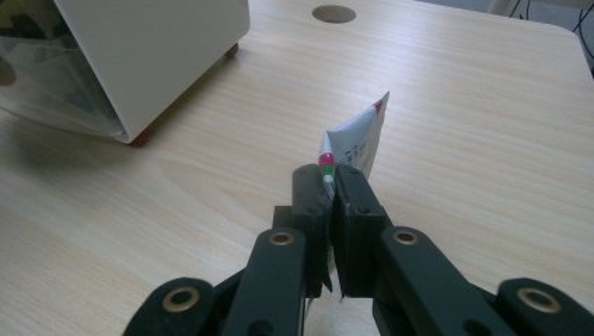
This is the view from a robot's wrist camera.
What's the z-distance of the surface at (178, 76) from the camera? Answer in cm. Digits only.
20.0
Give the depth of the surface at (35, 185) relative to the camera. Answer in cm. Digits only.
17.9
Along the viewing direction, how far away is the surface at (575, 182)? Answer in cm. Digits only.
19.0
